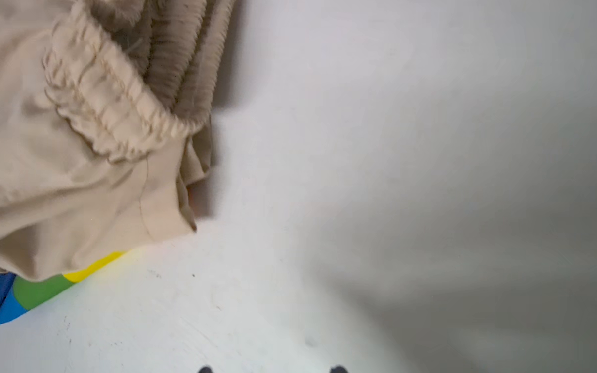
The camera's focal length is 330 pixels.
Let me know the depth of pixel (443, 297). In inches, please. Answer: 4.3 in
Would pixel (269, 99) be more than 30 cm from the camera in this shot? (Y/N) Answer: N
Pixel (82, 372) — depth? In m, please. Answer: 0.213 m
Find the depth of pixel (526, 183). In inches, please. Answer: 4.0 in
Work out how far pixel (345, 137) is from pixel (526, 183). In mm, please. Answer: 60 mm
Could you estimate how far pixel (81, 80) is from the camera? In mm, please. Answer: 130 mm
